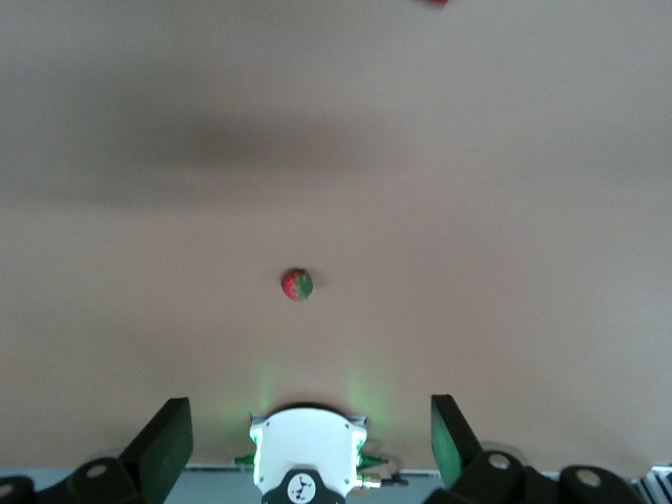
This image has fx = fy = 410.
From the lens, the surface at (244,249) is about 16.9 inches away.
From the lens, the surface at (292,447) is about 22.9 inches away.
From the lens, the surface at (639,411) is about 24.7 inches away.
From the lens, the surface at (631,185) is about 14.7 inches away.
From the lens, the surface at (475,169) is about 14.4 inches away.
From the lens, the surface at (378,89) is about 12.7 inches away.
